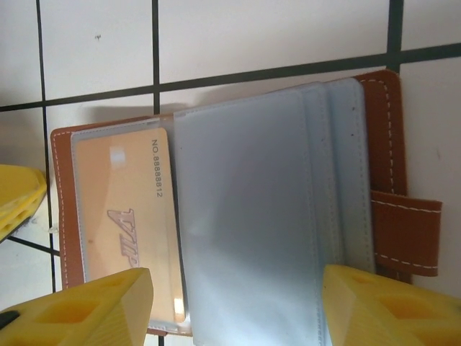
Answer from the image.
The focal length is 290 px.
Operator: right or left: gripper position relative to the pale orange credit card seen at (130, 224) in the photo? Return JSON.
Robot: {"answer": "right"}
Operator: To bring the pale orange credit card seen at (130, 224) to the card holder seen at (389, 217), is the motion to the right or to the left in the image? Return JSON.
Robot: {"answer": "right"}
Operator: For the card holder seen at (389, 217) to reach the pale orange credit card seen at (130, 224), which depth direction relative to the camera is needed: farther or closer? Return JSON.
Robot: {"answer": "farther"}
